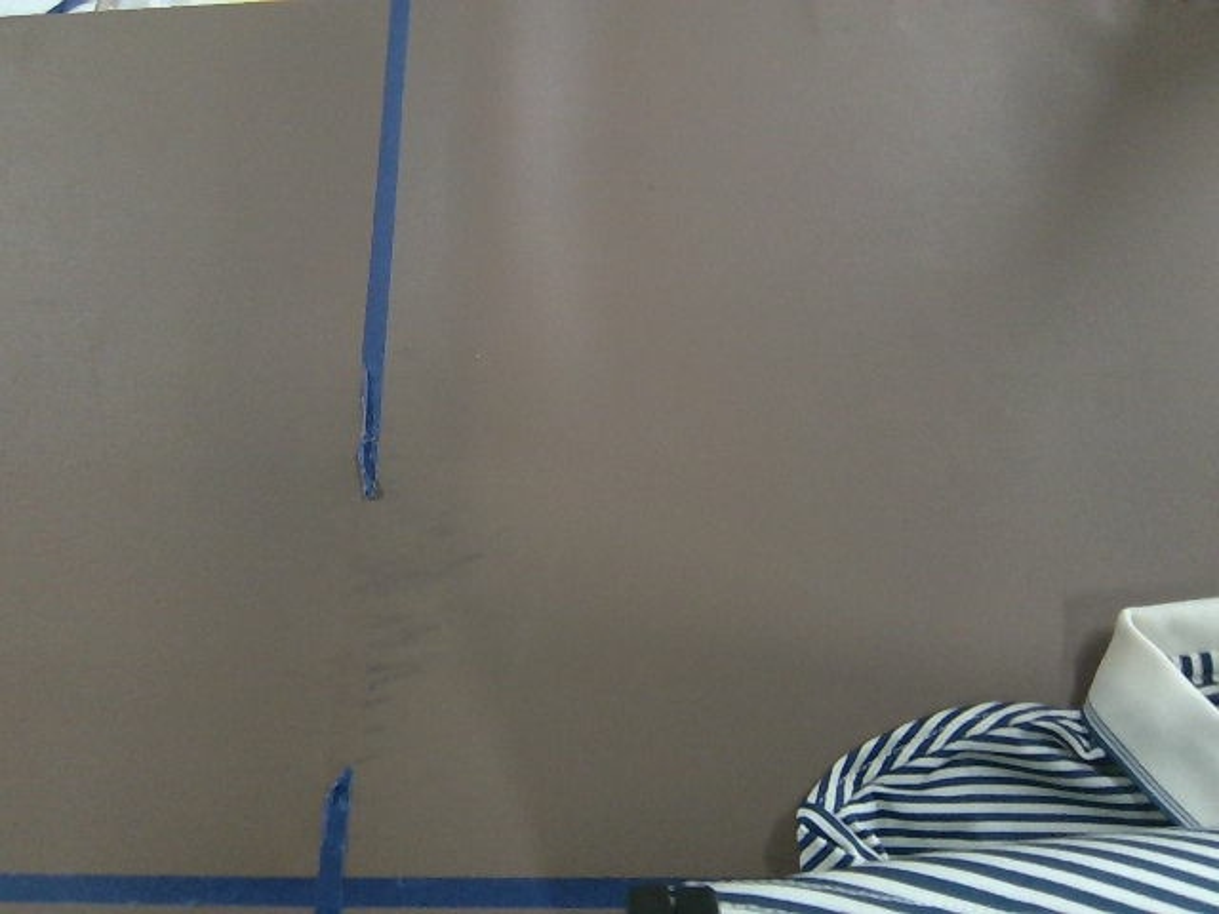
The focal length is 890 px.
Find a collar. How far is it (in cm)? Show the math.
Pixel: (1157, 724)
Opposite edges: (1151, 608), (1151, 796)
Apparent size = 796 - 608 = 188 px
Physical size ≈ 6.5 cm
Depth = focal length × physical size / apparent size = 890 × 6.5 / 188 = 30.8 cm
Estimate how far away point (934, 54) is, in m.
0.410
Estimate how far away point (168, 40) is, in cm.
44.0
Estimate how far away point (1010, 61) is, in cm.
40.6
